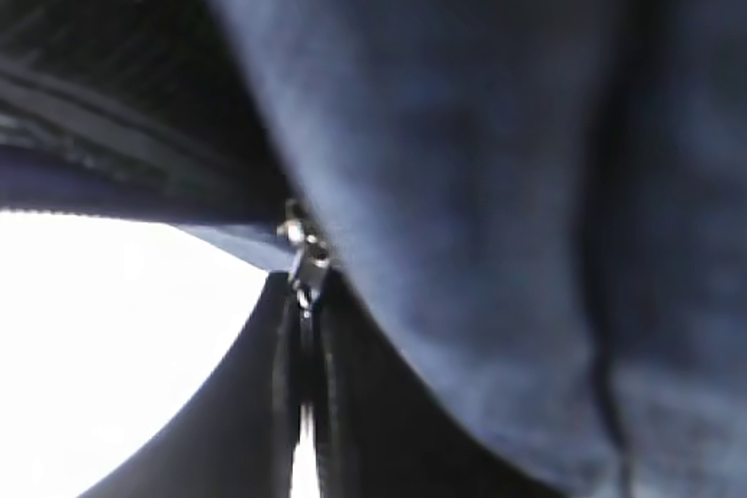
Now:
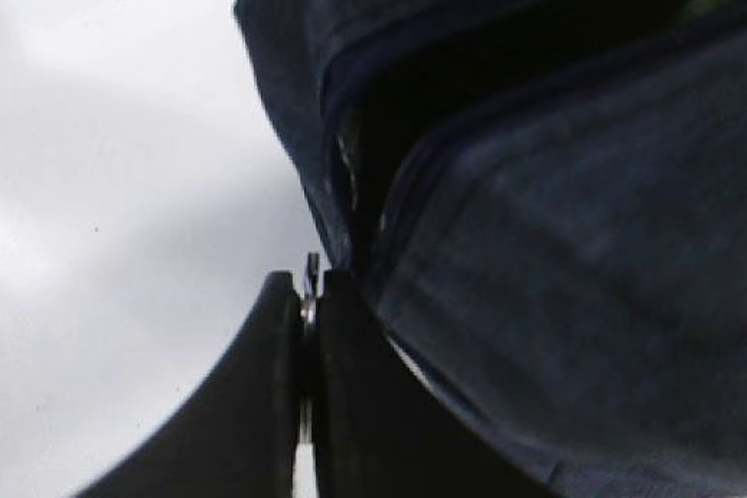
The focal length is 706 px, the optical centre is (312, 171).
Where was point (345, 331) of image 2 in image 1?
on the gripper
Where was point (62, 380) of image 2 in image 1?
out of view
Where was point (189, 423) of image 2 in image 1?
on the gripper
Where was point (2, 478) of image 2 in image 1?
out of view
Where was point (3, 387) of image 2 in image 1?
out of view
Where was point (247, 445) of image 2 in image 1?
on the gripper
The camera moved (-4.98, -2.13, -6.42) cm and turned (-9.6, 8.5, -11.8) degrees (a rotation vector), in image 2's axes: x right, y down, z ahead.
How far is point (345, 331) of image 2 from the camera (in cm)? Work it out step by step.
Match in image 1: it moves with the camera, so can't triangulate
Estimated depth ≈ 9.6 cm
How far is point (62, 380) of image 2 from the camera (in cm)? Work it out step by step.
Match in image 1: out of view, so can't triangulate
Estimated depth ≈ 27.7 cm
